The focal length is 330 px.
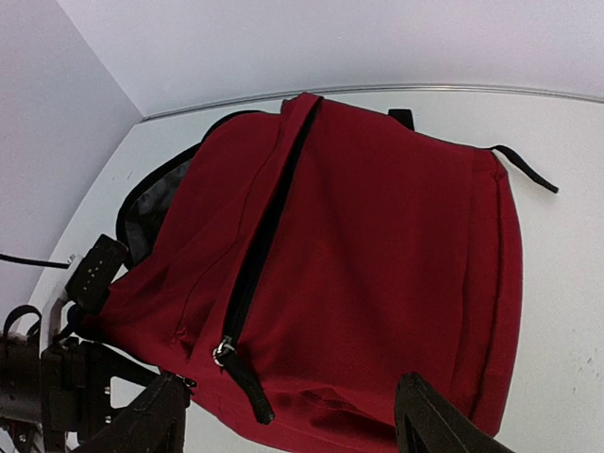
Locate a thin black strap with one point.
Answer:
(524,168)

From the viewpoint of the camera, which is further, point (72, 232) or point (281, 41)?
point (72, 232)

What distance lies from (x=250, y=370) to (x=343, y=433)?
2.93 inches

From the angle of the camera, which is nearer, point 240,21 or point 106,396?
point 106,396

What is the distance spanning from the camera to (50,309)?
0.16 meters

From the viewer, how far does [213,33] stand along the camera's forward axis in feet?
1.82

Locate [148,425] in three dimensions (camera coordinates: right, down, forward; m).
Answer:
(-0.037, 0.049, 0.065)

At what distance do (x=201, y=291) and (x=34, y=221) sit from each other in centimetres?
67.3

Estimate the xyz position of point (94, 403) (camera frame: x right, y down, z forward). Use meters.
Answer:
(-0.129, 0.113, 0.160)

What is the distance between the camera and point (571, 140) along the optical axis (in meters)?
0.33

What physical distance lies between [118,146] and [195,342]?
772mm

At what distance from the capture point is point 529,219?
307 millimetres

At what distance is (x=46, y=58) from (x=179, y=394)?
0.86m

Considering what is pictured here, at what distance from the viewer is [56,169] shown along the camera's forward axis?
2.072 feet

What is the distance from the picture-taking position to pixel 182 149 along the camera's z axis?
620mm

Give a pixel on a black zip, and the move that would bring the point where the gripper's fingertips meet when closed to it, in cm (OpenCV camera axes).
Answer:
[260, 245], offset (-2.3, -4.0, 10.0)

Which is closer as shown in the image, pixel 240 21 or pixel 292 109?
pixel 292 109

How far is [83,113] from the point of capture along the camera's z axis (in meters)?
0.68

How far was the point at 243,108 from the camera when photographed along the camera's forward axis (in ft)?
2.09
